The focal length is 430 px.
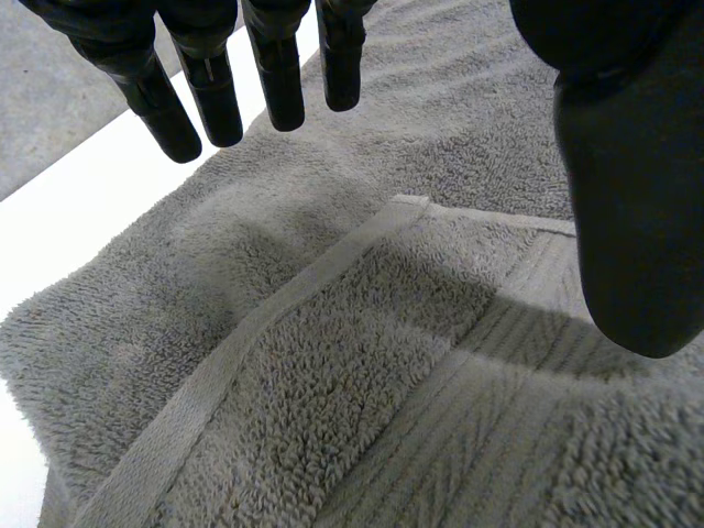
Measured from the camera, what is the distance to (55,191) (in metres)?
0.442

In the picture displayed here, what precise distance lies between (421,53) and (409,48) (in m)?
0.016

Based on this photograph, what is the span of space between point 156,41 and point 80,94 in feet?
0.387

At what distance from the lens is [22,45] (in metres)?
0.461

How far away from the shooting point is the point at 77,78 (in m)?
0.503

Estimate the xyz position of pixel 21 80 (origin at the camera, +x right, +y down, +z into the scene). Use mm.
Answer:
(-362, -204, 467)

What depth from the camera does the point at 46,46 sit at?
47.5cm

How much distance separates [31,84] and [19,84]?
0.011 meters

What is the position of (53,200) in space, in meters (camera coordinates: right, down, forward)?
(-0.300, -0.067, 0.428)

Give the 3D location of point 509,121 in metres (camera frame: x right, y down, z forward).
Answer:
(0.078, -0.072, 0.213)

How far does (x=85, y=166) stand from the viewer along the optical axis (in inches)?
18.09

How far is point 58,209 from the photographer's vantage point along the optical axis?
40.8 centimetres

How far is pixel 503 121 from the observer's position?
0.215m

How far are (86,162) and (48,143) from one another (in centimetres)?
7.9

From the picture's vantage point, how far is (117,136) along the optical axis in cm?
48.6

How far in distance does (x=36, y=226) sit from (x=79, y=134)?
17.2 centimetres

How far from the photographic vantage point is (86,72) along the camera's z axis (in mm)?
507
